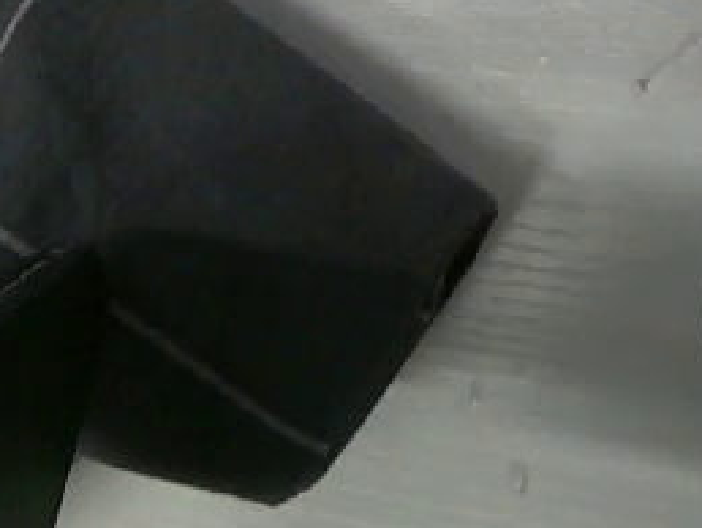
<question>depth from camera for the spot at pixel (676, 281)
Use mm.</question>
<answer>159 mm</answer>
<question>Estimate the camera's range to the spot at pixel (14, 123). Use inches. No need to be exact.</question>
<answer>6 in</answer>
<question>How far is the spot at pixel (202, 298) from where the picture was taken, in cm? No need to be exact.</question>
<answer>16 cm</answer>
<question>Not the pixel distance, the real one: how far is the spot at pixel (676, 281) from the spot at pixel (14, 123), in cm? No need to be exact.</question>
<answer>10 cm</answer>
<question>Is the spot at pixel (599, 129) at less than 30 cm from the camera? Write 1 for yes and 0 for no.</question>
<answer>1</answer>
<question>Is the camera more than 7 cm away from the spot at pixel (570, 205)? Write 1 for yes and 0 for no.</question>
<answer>1</answer>
